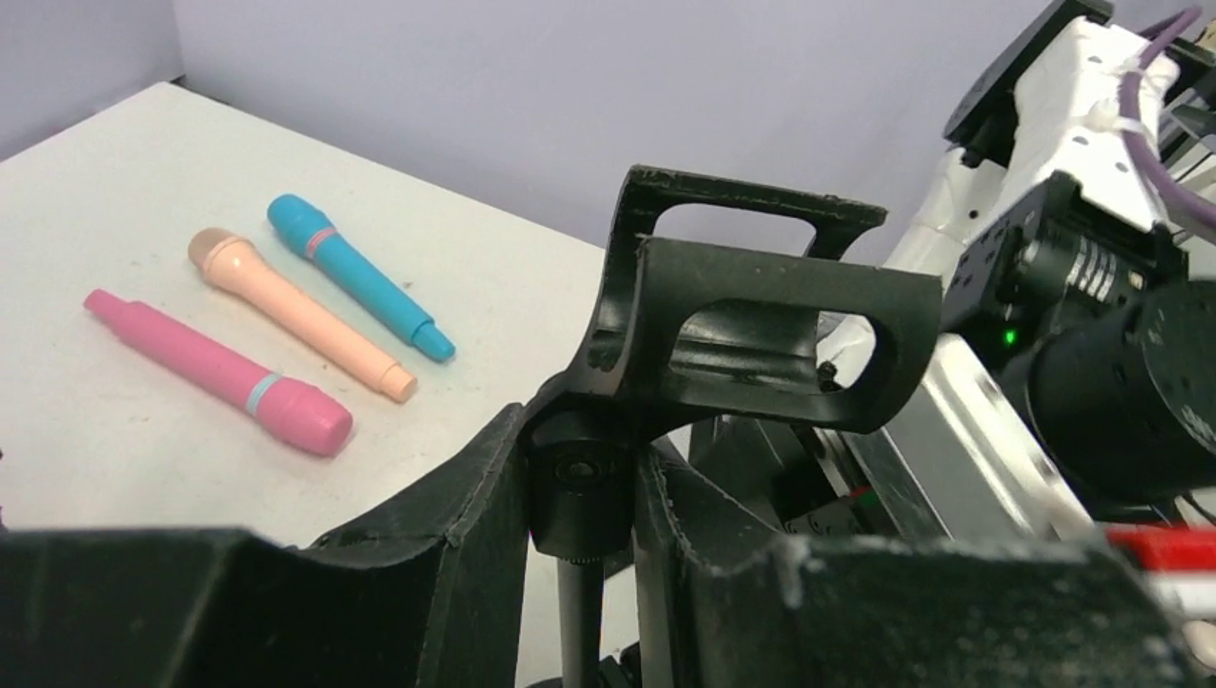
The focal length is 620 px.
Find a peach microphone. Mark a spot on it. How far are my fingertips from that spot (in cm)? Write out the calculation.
Where the fingertips would meet: pixel (583, 422), depth ~ 14.9 cm
Peach microphone: pixel (230, 264), depth ~ 53.1 cm
Forward = object depth - fingertip depth = 53.1 - 14.9 = 38.2 cm
Right of the fingertips ~ -31.8 cm
Down from the fingertips ~ -9.2 cm
Total distance = sqrt(forward**2 + right**2 + down**2) = sqrt(38.2**2 + (-31.8)**2 + (-9.2)**2) = 50.5 cm
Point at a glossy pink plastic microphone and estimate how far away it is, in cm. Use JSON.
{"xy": [293, 409], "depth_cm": 45.7}
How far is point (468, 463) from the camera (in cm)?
10.4
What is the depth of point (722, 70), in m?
0.659
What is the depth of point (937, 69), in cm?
62.3
